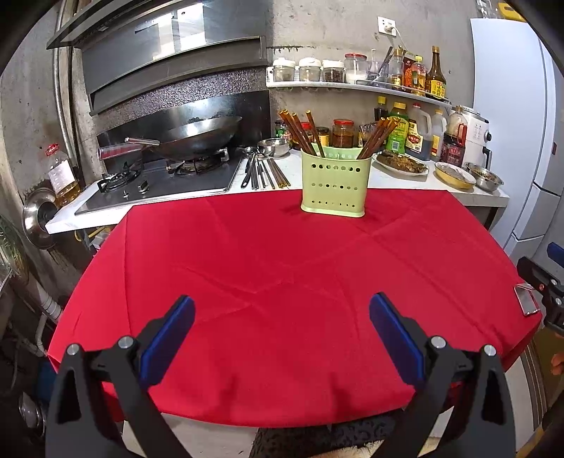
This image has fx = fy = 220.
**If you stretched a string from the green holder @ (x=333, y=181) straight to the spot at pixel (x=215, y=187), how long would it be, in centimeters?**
34

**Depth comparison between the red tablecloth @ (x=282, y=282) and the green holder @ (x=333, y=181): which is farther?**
green holder

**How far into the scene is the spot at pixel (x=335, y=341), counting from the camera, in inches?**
10

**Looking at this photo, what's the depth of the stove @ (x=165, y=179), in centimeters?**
67

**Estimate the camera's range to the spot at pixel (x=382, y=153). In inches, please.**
28

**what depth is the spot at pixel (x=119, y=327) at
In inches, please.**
10

